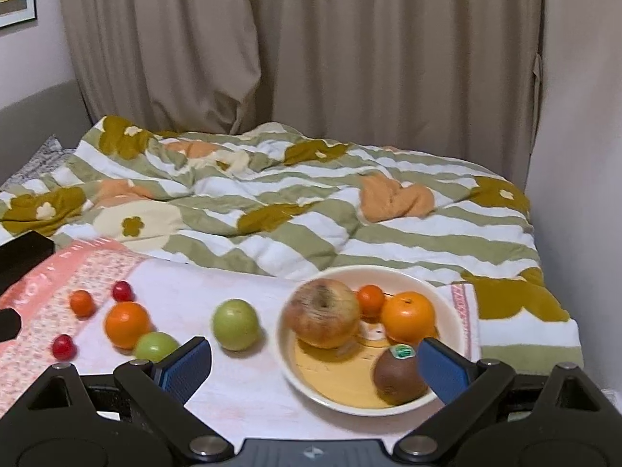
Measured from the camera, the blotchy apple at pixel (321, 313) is 33.8 cm away.
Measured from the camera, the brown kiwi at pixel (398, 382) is 29.7 cm away.
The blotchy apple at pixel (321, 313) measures 7.1 cm across.
